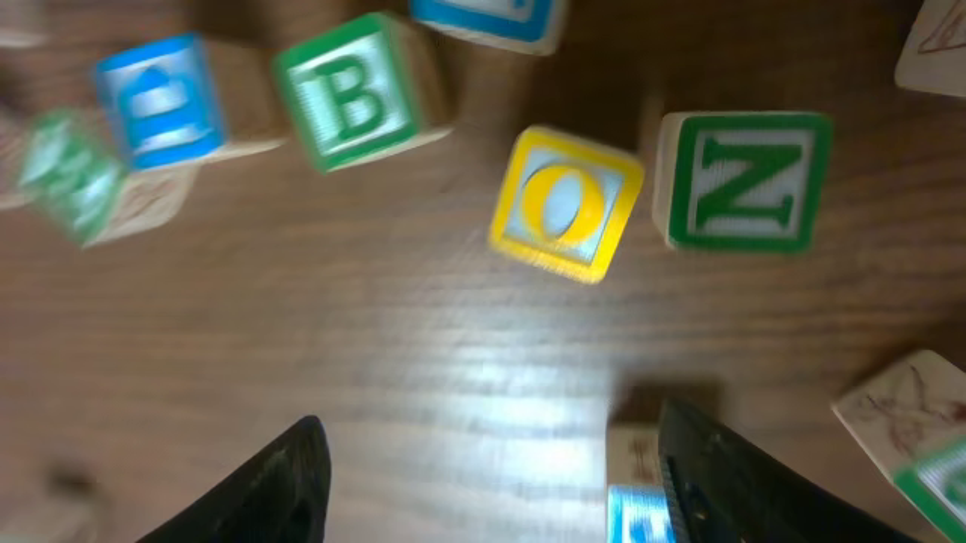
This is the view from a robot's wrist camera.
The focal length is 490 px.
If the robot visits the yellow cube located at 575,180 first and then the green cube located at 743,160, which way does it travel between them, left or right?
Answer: Right
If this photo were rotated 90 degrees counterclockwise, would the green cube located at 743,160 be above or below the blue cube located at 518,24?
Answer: Above
